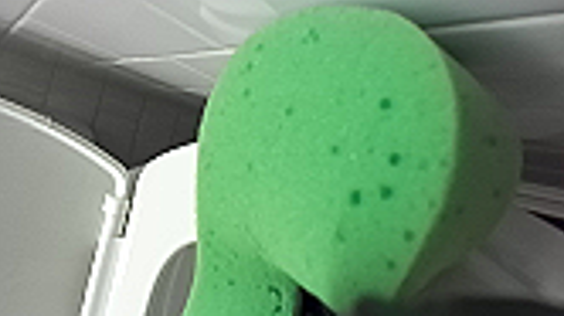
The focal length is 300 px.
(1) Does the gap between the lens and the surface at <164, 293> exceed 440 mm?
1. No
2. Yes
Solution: 1
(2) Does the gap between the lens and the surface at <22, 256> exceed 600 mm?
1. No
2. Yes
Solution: 1
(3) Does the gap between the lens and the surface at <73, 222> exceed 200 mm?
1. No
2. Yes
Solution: 2
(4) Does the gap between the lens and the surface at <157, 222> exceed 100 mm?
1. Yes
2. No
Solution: 1
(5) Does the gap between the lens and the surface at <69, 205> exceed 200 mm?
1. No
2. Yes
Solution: 2
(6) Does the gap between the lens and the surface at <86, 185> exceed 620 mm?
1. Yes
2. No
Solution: 2
